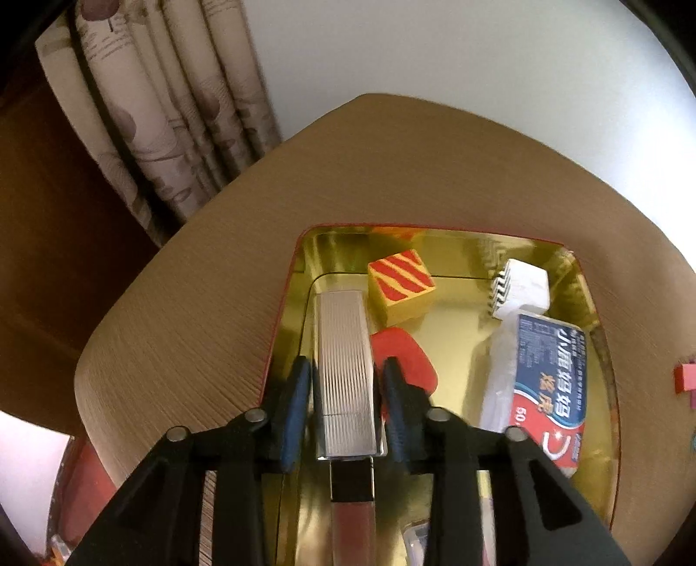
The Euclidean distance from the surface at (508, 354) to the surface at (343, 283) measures 5 inches.
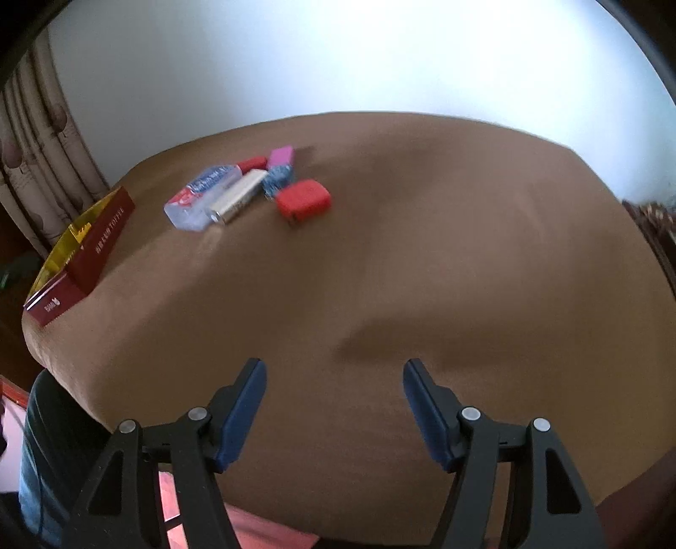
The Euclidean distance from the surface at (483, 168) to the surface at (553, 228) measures 5 inches.
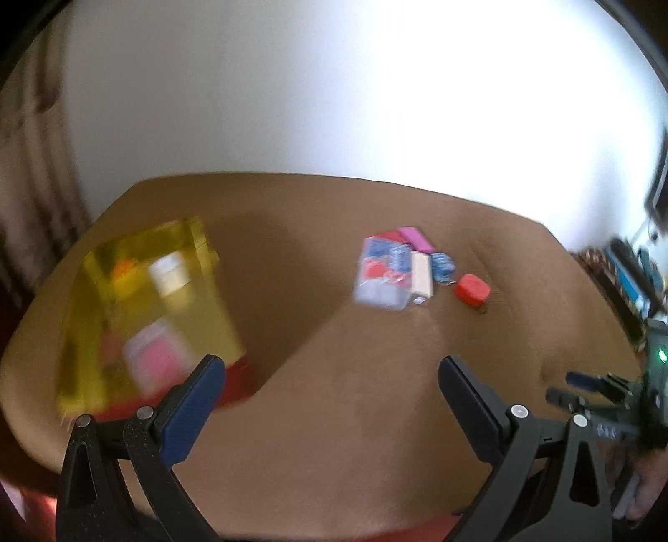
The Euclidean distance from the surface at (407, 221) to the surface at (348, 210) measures 4 inches.
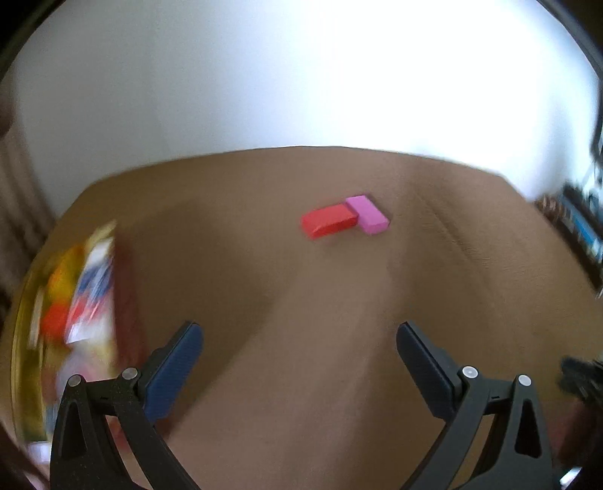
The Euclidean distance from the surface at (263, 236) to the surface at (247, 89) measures 12 inches.
